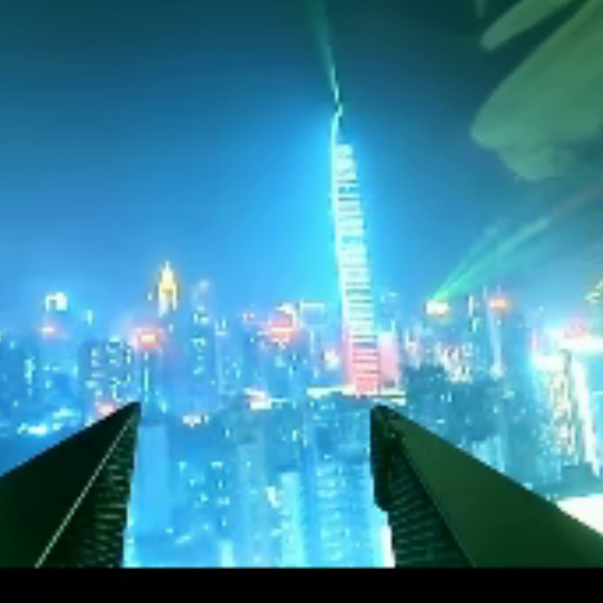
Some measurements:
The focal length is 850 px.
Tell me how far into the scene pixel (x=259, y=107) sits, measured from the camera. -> Estimated at 53.4cm.
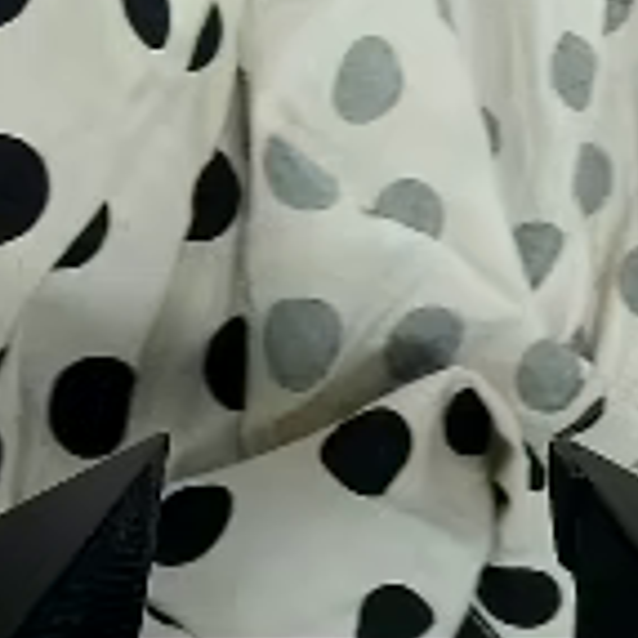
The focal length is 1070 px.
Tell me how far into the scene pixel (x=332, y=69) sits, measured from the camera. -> Estimated at 32.9cm.
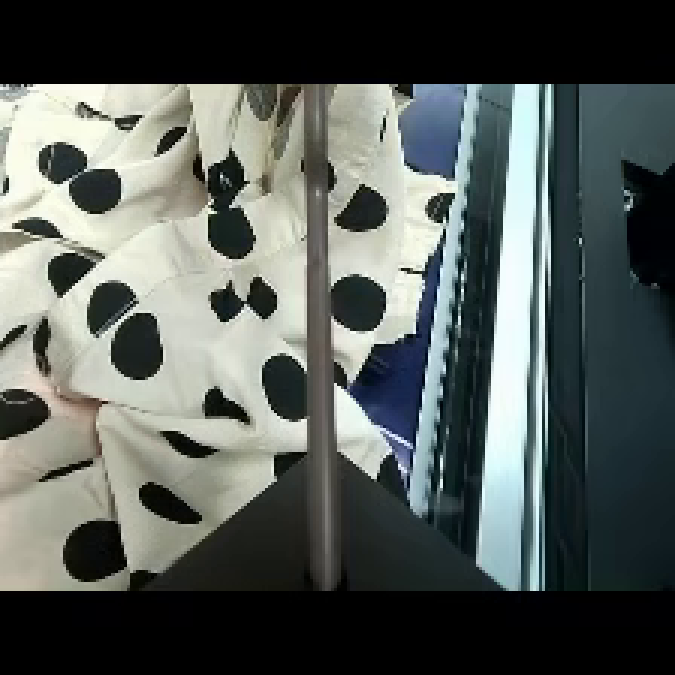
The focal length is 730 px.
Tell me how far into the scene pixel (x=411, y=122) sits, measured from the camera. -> Estimated at 57.5cm.
